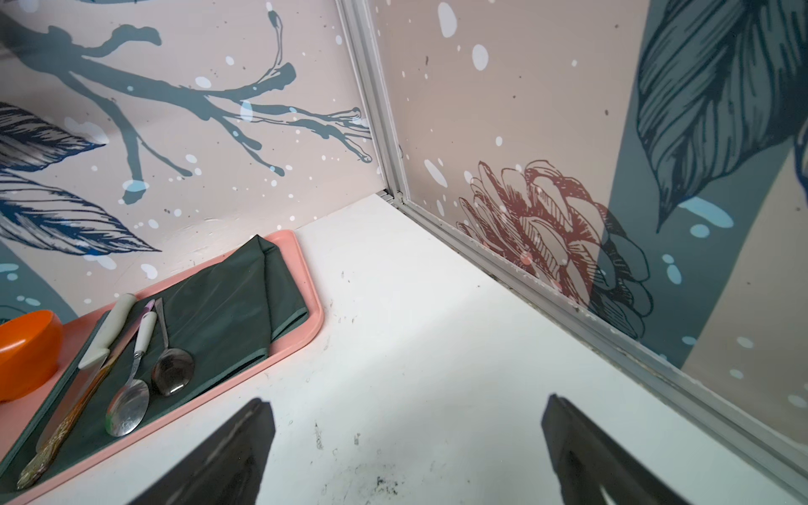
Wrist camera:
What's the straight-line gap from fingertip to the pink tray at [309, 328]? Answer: 24.7 cm
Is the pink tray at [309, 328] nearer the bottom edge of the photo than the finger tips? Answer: no
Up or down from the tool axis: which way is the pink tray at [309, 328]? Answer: down
